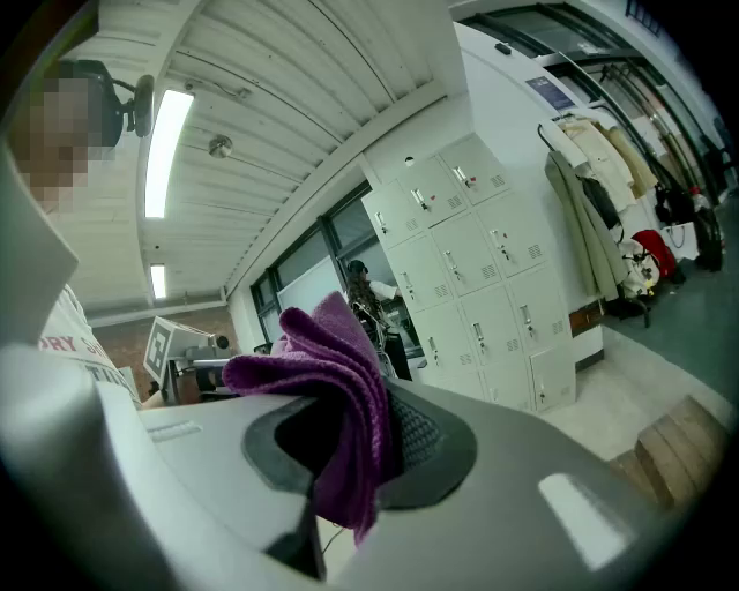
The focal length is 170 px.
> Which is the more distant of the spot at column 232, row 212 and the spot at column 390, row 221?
The spot at column 232, row 212.
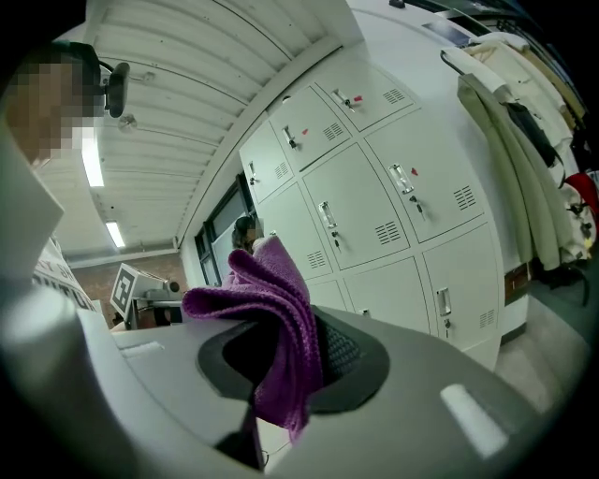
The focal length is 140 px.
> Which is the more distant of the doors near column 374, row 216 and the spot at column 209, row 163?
The spot at column 209, row 163.
